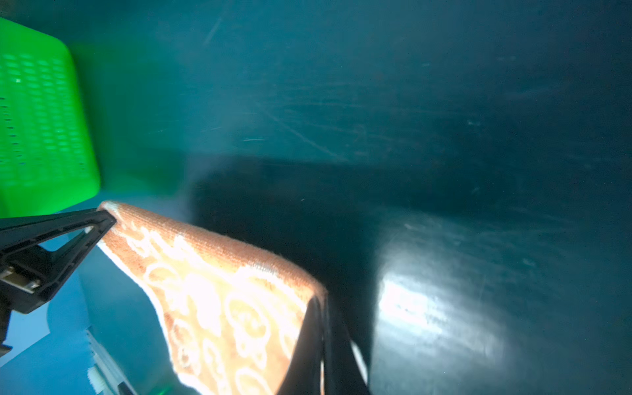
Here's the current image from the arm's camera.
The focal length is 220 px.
**Question:** How far is the surface at (282, 79) from the surface at (148, 179), in cm?
**Answer:** 21.2

**Question:** please estimate depth for the surface at (282, 79)
Report lengths in cm.
**Answer:** 13.3

**Question:** How far into the scene is the surface at (65, 383), counting from the camera, in cm?
**Answer:** 59.5

**Question:** What depth does the camera see the surface at (148, 179) at, in cm?
**Answer:** 24.8

**Question:** How much farther from the camera is the surface at (206, 364) than the surface at (522, 327), in cm?
**Answer:** 10.2

**Question:** Is the surface at (545, 96) out past 4 cm from the camera? Yes or no?
**Answer:** Yes

**Question:** What distance separates the surface at (465, 220) from the camera, in cm?
**Answer:** 9.9

